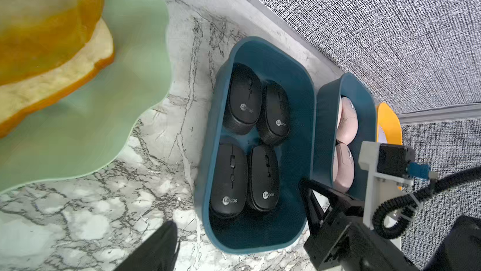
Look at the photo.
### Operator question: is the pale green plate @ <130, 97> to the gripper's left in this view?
yes

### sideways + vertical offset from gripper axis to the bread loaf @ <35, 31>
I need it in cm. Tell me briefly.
Move 13.9 centimeters to the left and 7.9 centimeters up.

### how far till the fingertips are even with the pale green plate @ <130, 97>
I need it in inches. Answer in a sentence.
The fingertips would draw even with the pale green plate @ <130, 97> after a forward move of 4.2 inches.

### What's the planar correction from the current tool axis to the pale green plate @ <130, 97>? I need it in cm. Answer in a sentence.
It's 11.8 centimeters to the left and 2.3 centimeters up in the gripper's frame.

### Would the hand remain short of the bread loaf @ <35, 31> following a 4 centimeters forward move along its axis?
yes

